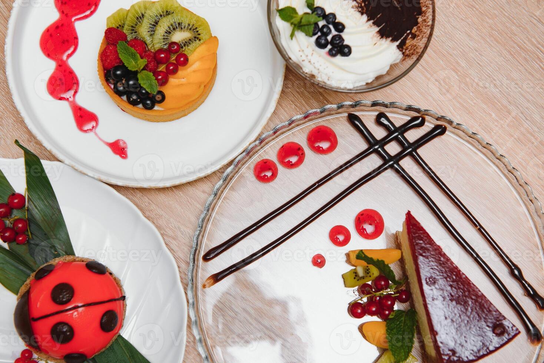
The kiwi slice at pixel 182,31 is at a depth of 14.8 in.
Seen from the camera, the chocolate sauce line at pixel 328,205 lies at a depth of 14.6 in.
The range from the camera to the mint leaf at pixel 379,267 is 13.8 in.
